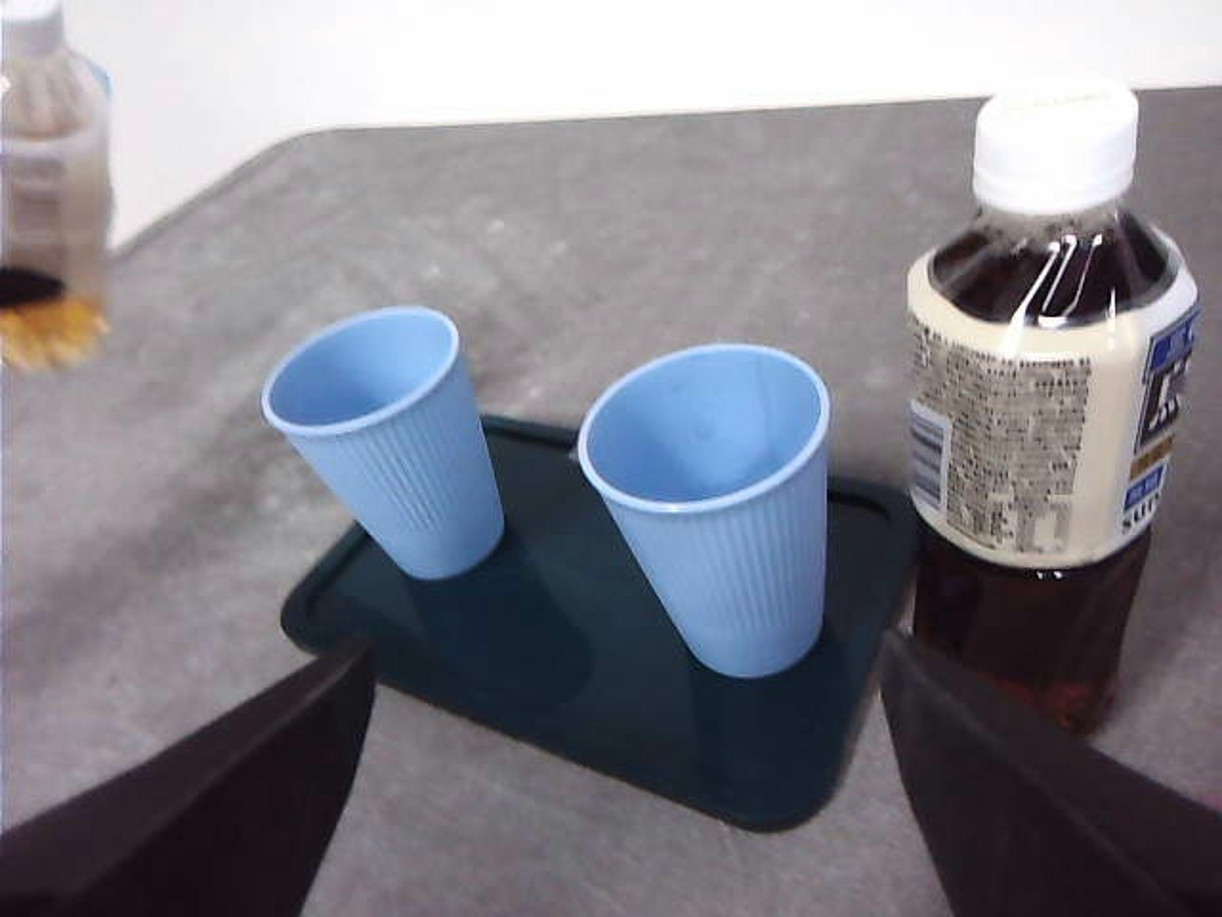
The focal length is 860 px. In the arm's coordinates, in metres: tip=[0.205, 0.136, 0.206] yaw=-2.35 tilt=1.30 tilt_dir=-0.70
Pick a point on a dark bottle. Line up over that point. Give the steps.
Dark bottle: pixel (1054, 314)
Going straight down, the gripper lands: below the picture
Offset right in the picture ≈ 0.089 m
Offset up in the picture ≈ 0.084 m
Picture right, in the arm's axes = (cos(yaw), sin(yaw)) = (cos(-2.35), sin(-2.35)) = (-0.703, -0.711)
Picture up, in the arm's axes = (-sin(yaw), cos(yaw)) = (0.711, -0.703)
Move = offset right × picture right + offset up × picture up = 0.089 × (-0.703, -0.711) + 0.084 × (0.711, -0.703) = (-0.003, -0.122) m
Target = tip + move = (0.205, 0.136) + (-0.003, -0.122) = (0.202, 0.014) m
Distance to move = √((-0.003)² + (-0.122)²) = 0.122 m
Already lined up (within 0.02 m)? 0.122 ≥ 0.02, so no
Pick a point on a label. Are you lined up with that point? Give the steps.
Label: pixel (1041, 425)
Going straight down, the gripper lands: below the picture
Offset right in the picture ≈ 0.085 m
Offset up in the picture ≈ 0.079 m
Picture right, in the arm's axes = (cos(yaw), sin(yaw)) = (cos(-2.35), sin(-2.35)) = (-0.703, -0.711)
Picture up, in the arm's axes = (-sin(yaw), cos(yaw)) = (0.711, -0.703)
Move = offset right × picture right + offset up × picture up = 0.085 × (-0.703, -0.711) + 0.079 × (0.711, -0.703) = (-0.004, -0.116) m
Target = tip + move = (0.205, 0.136) + (-0.004, -0.116) = (0.201, 0.020) m
Distance to move = √((-0.004)² + (-0.116)²) = 0.116 m
Lined up (within 0.02 m)? 0.116 ≥ 0.02, so no
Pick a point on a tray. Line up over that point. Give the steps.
Tray: pixel (548, 644)
Going straight down, the gripper lands: below the picture
Offset right in the picture ≈ -0.084 m
Offset up in the picture ≈ 0.159 m
Picture right, in the arm's axes = (cos(yaw), sin(yaw)) = (cos(-2.35), sin(-2.35)) = (-0.703, -0.711)
Picture up, in the arm's axes = (-sin(yaw), cos(yaw)) = (0.711, -0.703)
Move = offset right × picture right + offset up × picture up = -0.084 × (-0.703, -0.711) + 0.159 × (0.711, -0.703) = (0.172, -0.052) m
Target = tip + move = (0.205, 0.136) + (0.172, -0.052) = (0.377, 0.084) m
Distance to move = √(0.172² + (-0.052)²) = 0.180 m
Already lined up (within 0.02 m)? 0.180 ≥ 0.02, so no
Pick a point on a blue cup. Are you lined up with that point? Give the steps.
Blue cup: pixel (701, 449)
Going straight down, the gripper lands: below the picture
Offset right in the picture ≈ -0.002 m
Offset up in the picture ≈ 0.185 m
Picture right, in the arm's axes = (cos(yaw), sin(yaw)) = (cos(-2.35), sin(-2.35)) = (-0.703, -0.711)
Picture up, in the arm's axes = (-sin(yaw), cos(yaw)) = (0.711, -0.703)
Move = offset right × picture right + offset up × picture up = -0.002 × (-0.703, -0.711) + 0.185 × (0.711, -0.703) = (0.133, -0.129) m
Target = tip + move = (0.205, 0.136) + (0.133, -0.129) = (0.338, 0.007) m
Distance to move = √(0.133² + (-0.129)²) = 0.185 m
Lined up (within 0.02 m)? 0.185 ≥ 0.02, so no
